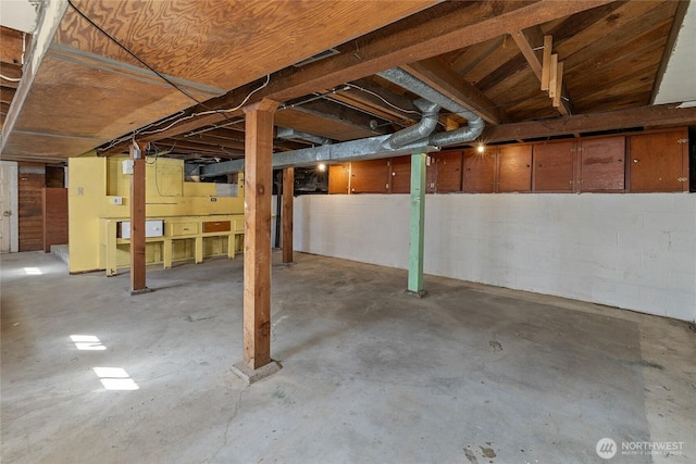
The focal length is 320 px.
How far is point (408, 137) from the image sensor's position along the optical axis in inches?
132

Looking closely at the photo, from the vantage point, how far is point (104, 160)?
496cm

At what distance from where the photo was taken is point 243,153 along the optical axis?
232 inches

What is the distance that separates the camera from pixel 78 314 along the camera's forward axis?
3.15 meters

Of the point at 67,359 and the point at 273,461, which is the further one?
the point at 67,359

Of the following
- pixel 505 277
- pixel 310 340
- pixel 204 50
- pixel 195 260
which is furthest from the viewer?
pixel 195 260

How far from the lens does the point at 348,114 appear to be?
3371 mm

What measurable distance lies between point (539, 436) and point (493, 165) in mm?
3930

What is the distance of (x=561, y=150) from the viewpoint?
166 inches

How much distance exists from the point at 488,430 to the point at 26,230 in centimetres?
908

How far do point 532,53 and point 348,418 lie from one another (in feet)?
7.45

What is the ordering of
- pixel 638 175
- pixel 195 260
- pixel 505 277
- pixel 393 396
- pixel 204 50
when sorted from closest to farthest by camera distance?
1. pixel 204 50
2. pixel 393 396
3. pixel 638 175
4. pixel 505 277
5. pixel 195 260

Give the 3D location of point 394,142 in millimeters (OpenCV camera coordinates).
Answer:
(524, -1010, 3627)

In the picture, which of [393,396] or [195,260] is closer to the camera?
[393,396]

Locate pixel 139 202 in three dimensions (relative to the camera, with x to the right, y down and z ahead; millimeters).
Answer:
(-2502, -353, 3846)

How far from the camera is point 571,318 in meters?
3.40

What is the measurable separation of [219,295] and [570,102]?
4319 mm

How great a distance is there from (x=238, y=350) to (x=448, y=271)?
3.76 metres

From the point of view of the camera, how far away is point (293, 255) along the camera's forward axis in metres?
6.58

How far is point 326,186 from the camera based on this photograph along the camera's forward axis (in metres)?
7.84

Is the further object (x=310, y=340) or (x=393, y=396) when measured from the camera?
(x=310, y=340)

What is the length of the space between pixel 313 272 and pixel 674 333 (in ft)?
14.4

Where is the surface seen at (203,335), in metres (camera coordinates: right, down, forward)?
(-1.24, 0.89, 2.75)
